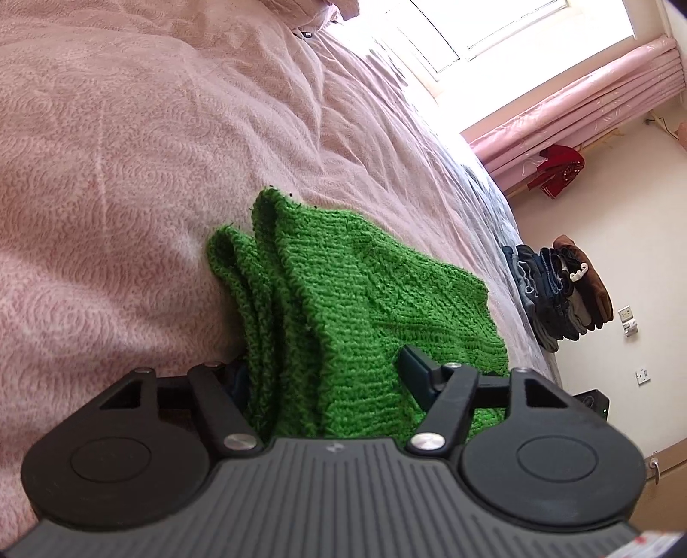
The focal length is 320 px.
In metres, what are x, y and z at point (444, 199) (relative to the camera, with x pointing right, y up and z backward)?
(0.220, 0.143, -0.599)

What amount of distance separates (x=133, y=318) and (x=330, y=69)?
517 mm

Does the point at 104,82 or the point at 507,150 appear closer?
the point at 104,82

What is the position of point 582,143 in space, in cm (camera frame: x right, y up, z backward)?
(178.5, 92.4, -163.9)

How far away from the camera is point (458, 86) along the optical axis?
7.163ft

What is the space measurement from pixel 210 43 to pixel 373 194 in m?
0.240

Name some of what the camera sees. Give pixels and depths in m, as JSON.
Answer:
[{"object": "pink bedspread", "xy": [129, 150], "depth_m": 0.115}, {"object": "green knitted garment", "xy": [357, 301], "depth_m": 0.133}]

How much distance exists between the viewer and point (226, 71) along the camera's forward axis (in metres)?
0.246

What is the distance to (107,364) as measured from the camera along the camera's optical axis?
0.079 metres

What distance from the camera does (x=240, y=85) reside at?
0.819 ft

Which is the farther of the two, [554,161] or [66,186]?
[554,161]

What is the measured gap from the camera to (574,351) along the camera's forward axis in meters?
1.495

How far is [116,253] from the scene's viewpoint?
98mm

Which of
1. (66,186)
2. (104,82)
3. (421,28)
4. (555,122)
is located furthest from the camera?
(421,28)

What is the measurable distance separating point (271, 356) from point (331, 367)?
0.071 ft

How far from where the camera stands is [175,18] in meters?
0.217

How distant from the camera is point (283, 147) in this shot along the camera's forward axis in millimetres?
240

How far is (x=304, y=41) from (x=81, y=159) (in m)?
0.478
